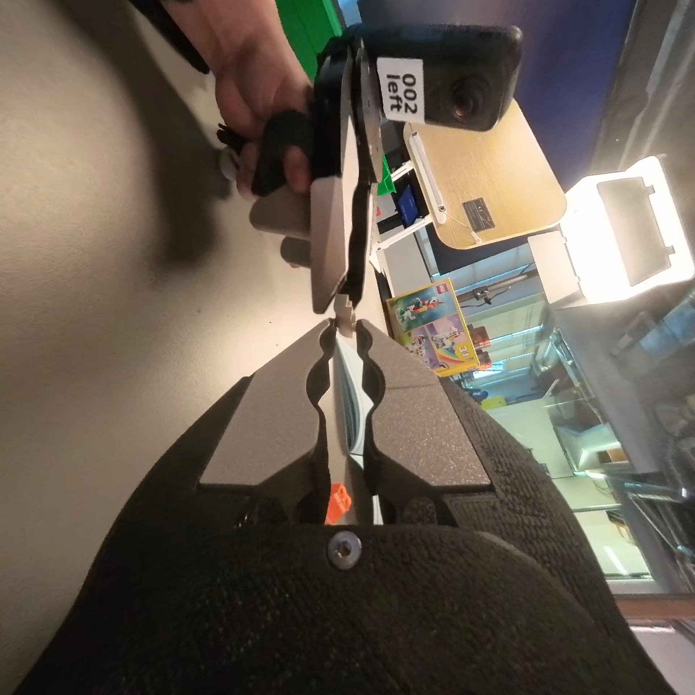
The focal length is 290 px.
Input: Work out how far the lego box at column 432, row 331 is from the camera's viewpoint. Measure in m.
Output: 0.59 metres
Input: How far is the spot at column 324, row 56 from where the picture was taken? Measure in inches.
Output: 7 inches
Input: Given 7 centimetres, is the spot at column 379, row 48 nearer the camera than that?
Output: No
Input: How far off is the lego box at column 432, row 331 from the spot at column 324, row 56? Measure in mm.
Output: 471 millimetres
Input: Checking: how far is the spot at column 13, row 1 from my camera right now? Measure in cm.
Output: 12 centimetres
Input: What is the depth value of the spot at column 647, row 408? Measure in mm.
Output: 3855 millimetres
